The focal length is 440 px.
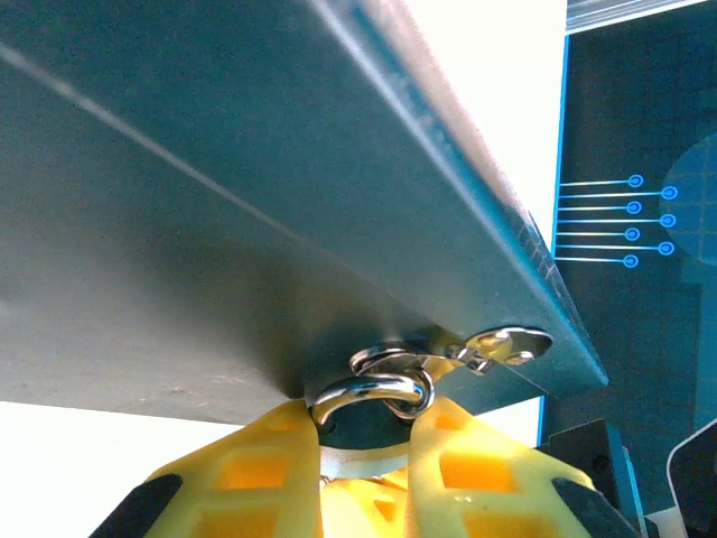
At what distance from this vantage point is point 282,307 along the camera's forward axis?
63 millimetres

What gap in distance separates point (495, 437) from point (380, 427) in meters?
0.02

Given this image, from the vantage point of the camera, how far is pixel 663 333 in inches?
21.97

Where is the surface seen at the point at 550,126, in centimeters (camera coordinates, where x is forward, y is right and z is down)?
(55.5, 24.6, -18.2)

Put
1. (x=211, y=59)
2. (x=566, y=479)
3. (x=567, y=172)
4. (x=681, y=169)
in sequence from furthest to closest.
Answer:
(x=567, y=172)
(x=681, y=169)
(x=566, y=479)
(x=211, y=59)

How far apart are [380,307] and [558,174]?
659mm

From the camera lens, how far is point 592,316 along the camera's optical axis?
0.61 meters

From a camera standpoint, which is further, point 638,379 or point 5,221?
point 638,379

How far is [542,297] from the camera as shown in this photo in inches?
2.51

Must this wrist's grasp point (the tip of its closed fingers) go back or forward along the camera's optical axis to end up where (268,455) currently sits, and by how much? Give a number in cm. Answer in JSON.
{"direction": "back", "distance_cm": 2.3}

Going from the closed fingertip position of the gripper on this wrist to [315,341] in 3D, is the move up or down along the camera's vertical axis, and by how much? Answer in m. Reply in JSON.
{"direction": "up", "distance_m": 0.022}

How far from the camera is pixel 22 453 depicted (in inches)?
4.58

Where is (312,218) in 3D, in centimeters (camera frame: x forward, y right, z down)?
(4.6, -0.5, -0.5)

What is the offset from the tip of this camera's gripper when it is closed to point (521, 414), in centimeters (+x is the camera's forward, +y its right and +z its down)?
(41.6, 19.0, 13.7)

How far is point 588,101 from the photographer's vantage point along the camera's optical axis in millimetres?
641

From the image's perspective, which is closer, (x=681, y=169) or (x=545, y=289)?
(x=545, y=289)

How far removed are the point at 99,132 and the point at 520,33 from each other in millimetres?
505

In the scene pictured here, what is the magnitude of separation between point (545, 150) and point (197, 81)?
22.90 inches

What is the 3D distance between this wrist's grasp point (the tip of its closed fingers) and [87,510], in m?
0.10

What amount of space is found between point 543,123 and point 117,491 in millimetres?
555

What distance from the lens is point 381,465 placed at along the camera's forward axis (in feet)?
0.28

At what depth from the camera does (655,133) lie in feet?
1.92

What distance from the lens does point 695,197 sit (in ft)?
1.81

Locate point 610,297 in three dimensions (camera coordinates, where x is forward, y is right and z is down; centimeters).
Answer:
(59.8, 34.7, 4.0)

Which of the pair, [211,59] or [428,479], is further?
[428,479]

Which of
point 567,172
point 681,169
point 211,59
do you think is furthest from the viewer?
point 567,172

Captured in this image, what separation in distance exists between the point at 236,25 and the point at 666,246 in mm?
677
